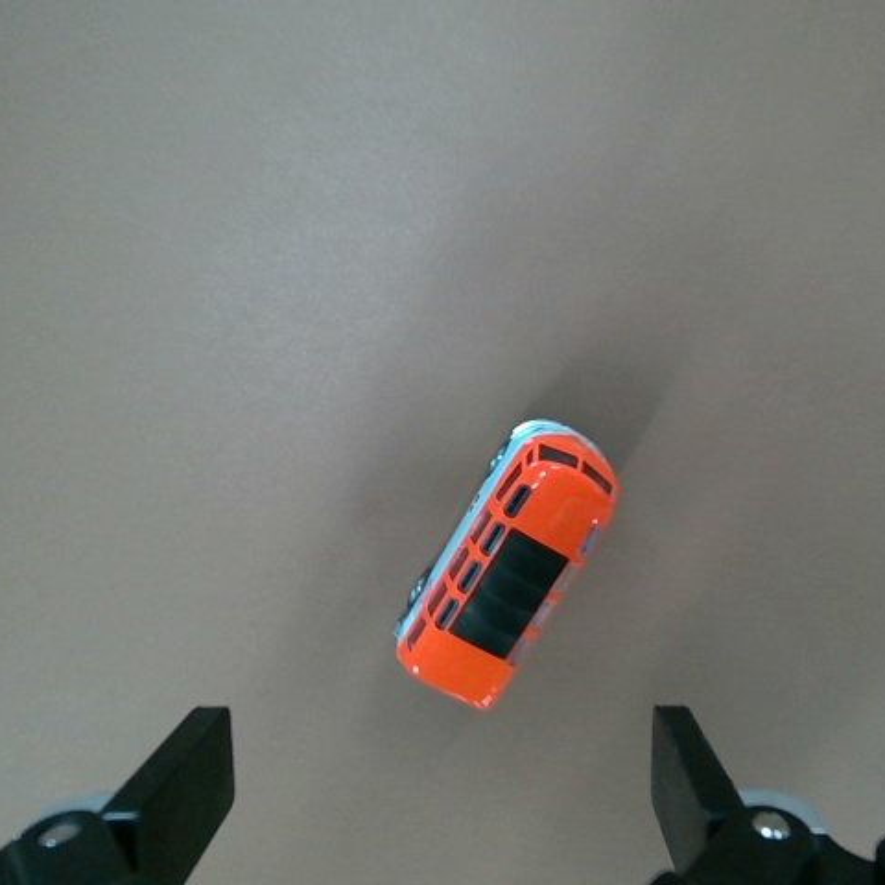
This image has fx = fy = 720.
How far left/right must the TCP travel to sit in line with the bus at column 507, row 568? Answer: right 1.8 centimeters
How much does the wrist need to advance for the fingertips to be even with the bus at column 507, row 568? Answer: 12.1 centimeters
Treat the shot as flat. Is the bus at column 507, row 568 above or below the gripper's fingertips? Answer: above
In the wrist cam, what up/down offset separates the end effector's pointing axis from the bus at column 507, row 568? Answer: up 0.5 centimeters
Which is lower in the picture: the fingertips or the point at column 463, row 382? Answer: the fingertips
